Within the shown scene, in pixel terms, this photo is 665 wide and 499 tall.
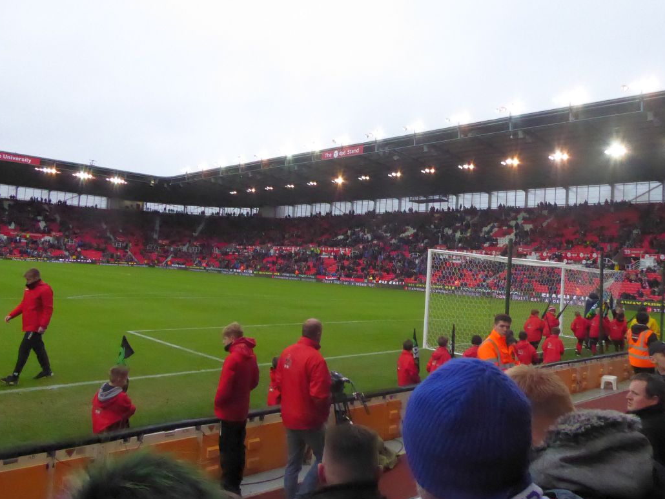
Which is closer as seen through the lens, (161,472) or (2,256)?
(161,472)

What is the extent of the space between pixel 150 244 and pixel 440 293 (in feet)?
165

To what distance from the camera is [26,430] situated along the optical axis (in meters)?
7.02

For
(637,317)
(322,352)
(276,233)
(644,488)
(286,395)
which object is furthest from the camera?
(276,233)

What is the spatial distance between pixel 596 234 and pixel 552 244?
3.23m

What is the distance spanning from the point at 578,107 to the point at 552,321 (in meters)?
14.5

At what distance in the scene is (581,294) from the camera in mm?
21355

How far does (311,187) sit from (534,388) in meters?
48.5

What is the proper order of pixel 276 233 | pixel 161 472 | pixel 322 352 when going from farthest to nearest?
pixel 276 233 → pixel 322 352 → pixel 161 472

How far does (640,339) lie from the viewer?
28.3 ft

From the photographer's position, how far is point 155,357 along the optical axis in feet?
39.4

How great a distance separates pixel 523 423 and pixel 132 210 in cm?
7043

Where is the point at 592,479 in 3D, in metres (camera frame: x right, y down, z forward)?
(0.81, 0.71, 1.57)

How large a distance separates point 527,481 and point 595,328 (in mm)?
15139

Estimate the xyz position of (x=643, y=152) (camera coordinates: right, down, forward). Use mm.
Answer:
(19455, -6043, 31225)

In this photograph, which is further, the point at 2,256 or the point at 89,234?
the point at 89,234

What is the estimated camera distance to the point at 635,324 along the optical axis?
30.6 ft

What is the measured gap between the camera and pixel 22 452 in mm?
4589

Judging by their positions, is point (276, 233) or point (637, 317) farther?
point (276, 233)

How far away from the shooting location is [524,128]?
86.9 feet

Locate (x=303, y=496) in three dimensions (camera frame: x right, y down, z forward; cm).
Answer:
(-24, 211, 443)

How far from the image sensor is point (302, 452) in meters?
5.22

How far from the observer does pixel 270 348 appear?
13.8 m
